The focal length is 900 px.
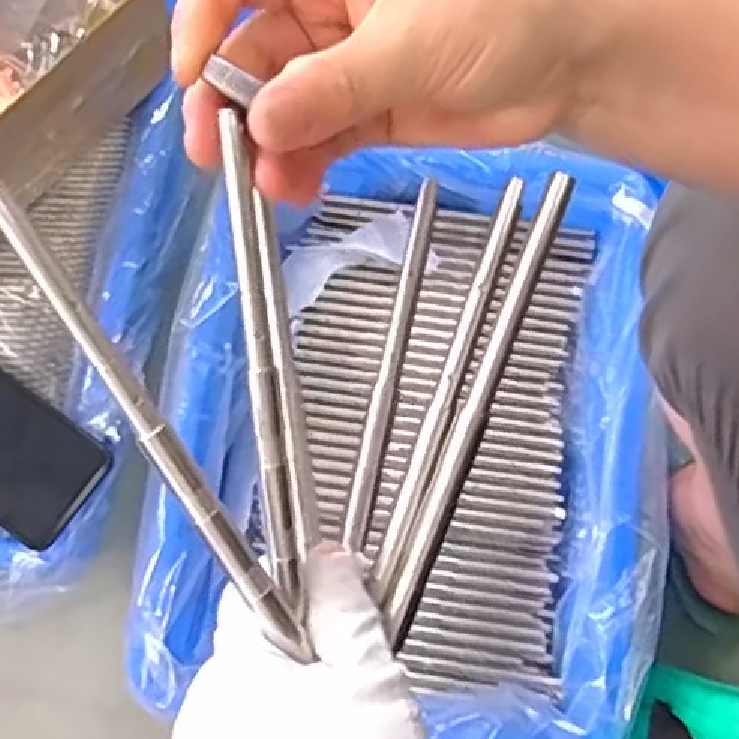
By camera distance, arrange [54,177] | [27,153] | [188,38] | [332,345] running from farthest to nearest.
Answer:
[332,345] → [54,177] → [27,153] → [188,38]

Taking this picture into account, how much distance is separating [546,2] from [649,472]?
1.403 ft

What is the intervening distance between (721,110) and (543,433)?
1.394 feet

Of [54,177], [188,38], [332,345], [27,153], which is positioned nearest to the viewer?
[188,38]

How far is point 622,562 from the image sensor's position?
577 mm

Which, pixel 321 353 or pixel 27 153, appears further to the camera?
pixel 321 353

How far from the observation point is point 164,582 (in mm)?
546

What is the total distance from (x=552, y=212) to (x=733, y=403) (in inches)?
7.44

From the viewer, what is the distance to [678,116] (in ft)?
0.887

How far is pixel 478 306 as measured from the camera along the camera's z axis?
0.270 metres

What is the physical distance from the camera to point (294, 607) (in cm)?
25.5

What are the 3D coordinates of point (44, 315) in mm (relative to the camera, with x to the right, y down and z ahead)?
(-222, -37, 596)

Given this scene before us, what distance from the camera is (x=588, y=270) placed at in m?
0.707

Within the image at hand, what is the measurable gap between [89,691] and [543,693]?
1.078ft

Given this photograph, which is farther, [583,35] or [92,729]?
[92,729]

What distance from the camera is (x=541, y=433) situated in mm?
675

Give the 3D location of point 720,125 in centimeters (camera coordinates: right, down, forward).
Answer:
(10.5, -7.4, 27.4)

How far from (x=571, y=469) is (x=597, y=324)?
110 mm

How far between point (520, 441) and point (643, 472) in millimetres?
96

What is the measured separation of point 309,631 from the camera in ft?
0.834

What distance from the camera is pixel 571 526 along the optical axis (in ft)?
2.180

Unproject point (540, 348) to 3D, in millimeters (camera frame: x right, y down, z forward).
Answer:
(130, -17, 696)

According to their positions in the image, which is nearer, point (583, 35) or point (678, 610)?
point (583, 35)
